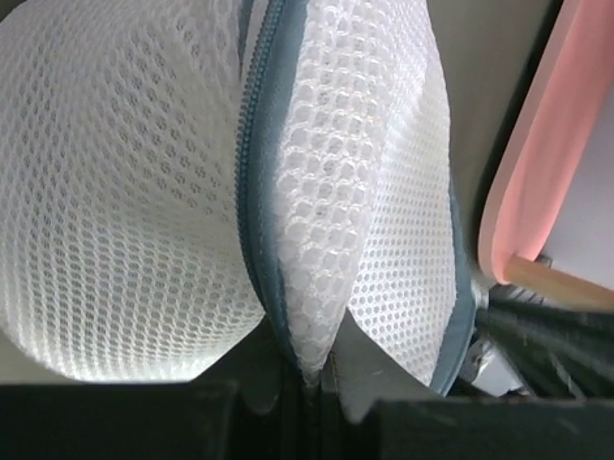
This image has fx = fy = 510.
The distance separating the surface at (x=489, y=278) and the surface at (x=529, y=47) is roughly 229 mm.
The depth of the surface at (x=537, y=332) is 217 mm.
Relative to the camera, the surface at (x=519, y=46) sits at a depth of 456 mm.
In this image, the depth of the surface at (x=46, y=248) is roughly 147 mm.
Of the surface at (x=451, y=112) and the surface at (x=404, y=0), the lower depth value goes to the surface at (x=404, y=0).
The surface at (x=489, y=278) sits 529 mm from the camera.
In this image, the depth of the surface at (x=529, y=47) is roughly 473 mm.
